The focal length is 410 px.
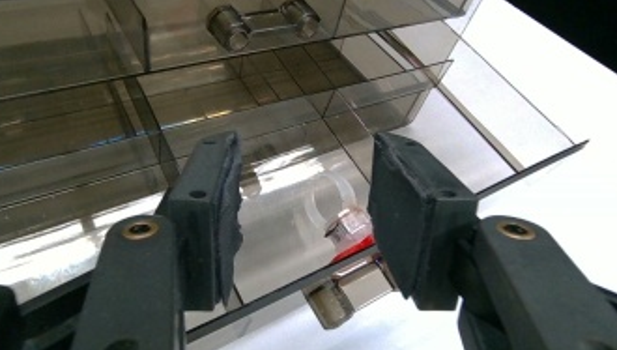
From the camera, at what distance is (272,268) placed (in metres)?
0.17

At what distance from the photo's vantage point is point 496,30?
0.36 meters

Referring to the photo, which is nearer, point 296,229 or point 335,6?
point 335,6

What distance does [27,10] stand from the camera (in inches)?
3.44

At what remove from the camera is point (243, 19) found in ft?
0.39

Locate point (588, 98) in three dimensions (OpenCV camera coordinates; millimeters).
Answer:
(211, -58, 320)

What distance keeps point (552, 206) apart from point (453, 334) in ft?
0.36

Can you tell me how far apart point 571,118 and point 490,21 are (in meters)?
0.12

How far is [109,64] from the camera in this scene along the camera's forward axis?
108 millimetres

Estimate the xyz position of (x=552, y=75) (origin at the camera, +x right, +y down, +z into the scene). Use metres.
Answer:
(0.190, -0.078, 0.328)

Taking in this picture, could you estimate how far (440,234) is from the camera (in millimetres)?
77

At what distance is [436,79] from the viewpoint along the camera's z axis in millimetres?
204

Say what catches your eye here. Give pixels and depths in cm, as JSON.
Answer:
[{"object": "drawer handle", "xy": [331, 298], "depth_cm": 11.1}]

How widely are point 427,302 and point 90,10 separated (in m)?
0.10

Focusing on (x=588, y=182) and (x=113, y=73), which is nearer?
(x=113, y=73)

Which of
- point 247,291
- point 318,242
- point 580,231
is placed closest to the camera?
point 247,291

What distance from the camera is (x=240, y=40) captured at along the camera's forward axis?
0.12 m

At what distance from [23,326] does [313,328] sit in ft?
0.38
